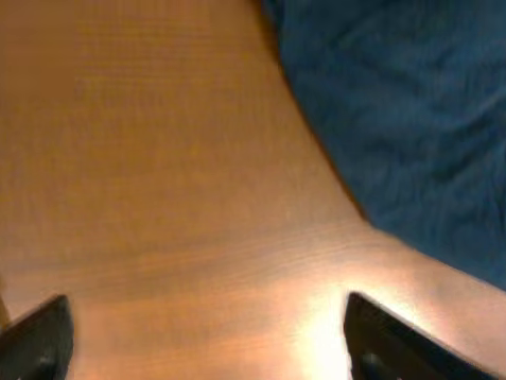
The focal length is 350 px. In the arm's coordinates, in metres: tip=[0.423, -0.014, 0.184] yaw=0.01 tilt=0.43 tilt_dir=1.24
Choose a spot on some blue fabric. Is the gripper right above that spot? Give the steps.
Blue fabric: pixel (416, 71)
Going straight down, the gripper lands at: (174, 216)
Offset right in the picture ≈ 0.212 m
Offset up in the picture ≈ 0.130 m
Picture right, in the arm's axes = (cos(yaw), sin(yaw)) = (cos(0.01), sin(0.01)) = (1.000, 0.010)
Picture up, in the arm's axes = (-sin(yaw), cos(yaw)) = (-0.010, 1.000)
Move = offset right * picture right + offset up * picture up = 0.212 * (1.000, 0.010) + 0.130 * (-0.010, 1.000) = (0.211, 0.132) m
Target = tip + move = (0.423, -0.014) + (0.211, 0.132) = (0.634, 0.118) m
Length of the move = sqrt(0.211^2 + 0.132^2) = 0.249 m
Lined up (within 0.02 m)? 0.249 >= 0.02, so no
